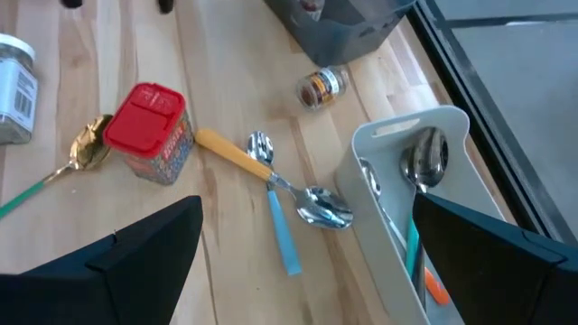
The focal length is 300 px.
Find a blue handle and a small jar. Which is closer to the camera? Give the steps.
Blue handle: pixel (287, 248), depth ≈ 28.8 cm
Small jar: pixel (321, 86), depth ≈ 33.9 cm
Compare the depths: 28.8 < 33.9
Answer: blue handle
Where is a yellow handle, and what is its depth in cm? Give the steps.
Position in the image: (209, 139)
Edge pixels: (196, 132), (270, 173)
Apparent size = √((270 - 196)² + (173 - 132)²) = 85 px
True size ≈ 9.3 cm
Depth = focal length × true size / apparent size = 300 × 9.3 / 85 = 32.8 cm
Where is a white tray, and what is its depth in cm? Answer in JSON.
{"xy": [461, 189], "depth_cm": 32.4}
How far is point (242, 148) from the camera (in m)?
0.335
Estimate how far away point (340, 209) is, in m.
0.300
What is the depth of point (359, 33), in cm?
35.0
